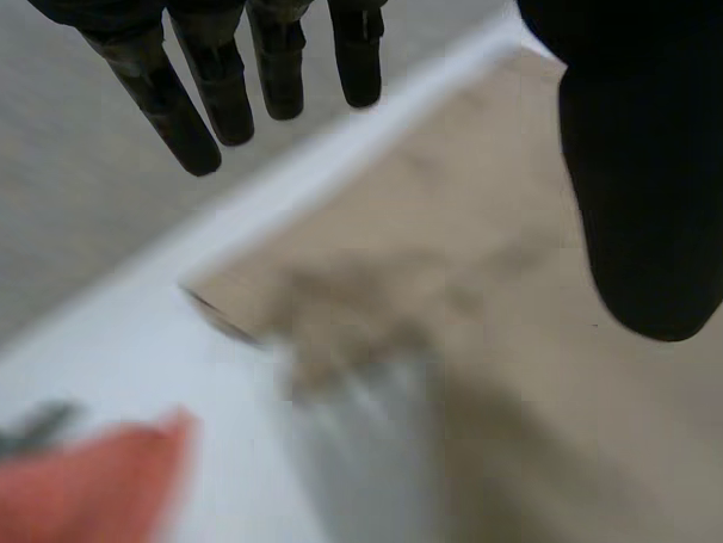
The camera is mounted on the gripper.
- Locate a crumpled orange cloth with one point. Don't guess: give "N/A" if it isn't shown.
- (84, 495)
